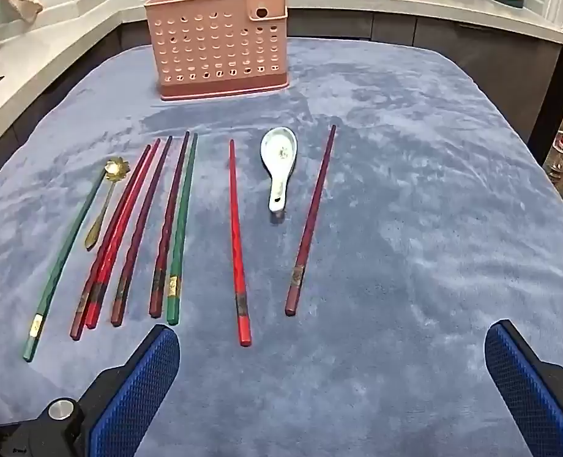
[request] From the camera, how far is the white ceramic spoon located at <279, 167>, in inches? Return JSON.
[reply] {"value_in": 15}
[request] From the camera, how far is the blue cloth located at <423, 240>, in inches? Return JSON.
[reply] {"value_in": 12}
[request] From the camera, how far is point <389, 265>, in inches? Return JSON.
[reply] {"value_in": 11}
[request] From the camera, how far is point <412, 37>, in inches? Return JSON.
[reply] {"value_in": 35}
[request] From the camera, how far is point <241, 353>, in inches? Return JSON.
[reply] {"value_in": 9}
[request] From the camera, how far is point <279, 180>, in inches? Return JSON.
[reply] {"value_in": 14}
